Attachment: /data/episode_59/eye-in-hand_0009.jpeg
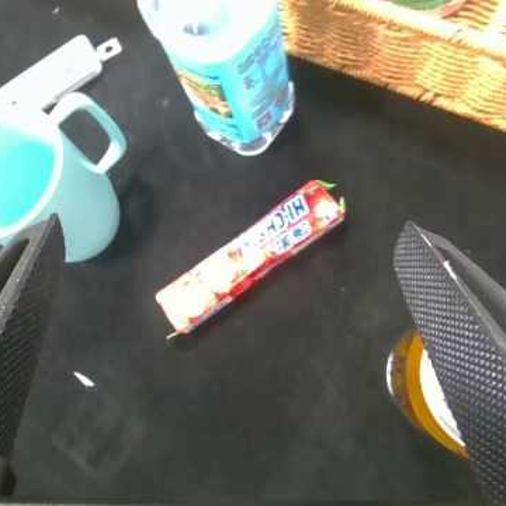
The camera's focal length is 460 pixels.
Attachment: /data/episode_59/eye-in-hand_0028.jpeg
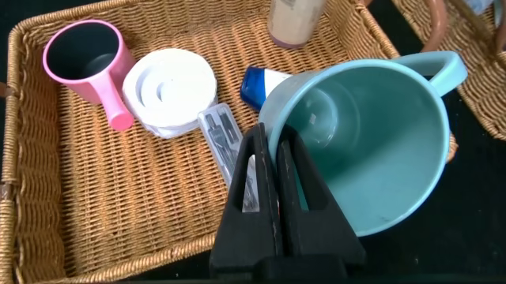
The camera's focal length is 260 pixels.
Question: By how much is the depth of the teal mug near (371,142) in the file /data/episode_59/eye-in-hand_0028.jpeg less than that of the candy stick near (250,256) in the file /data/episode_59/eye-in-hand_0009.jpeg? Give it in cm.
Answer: 12.2 centimeters

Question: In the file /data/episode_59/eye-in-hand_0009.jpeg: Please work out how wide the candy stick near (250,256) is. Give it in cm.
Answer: Approx. 3.0 centimeters

